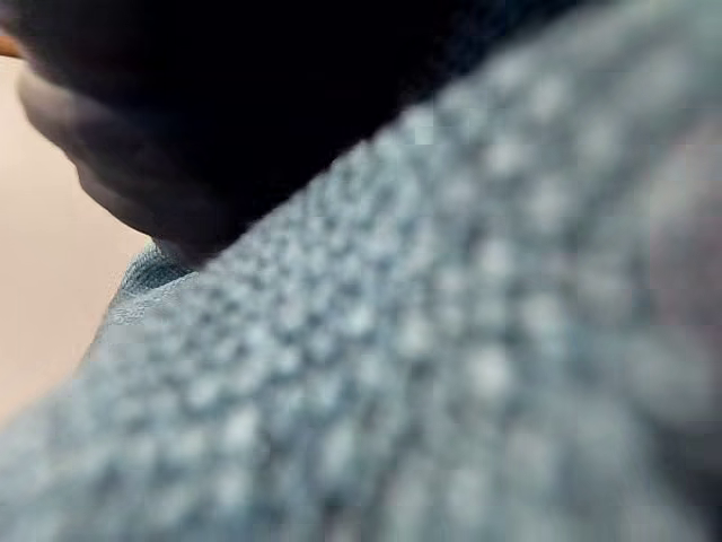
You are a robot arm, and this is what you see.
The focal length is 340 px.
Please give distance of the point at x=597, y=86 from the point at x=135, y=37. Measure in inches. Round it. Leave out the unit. 3
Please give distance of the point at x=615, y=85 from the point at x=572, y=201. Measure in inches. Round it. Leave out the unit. 2
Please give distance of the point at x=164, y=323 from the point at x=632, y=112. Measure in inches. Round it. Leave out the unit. 4
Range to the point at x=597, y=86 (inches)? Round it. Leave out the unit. 3
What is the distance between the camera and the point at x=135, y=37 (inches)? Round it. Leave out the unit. 2
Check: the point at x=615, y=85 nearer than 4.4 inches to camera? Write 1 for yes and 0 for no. 1
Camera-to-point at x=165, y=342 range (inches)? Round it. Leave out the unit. 2
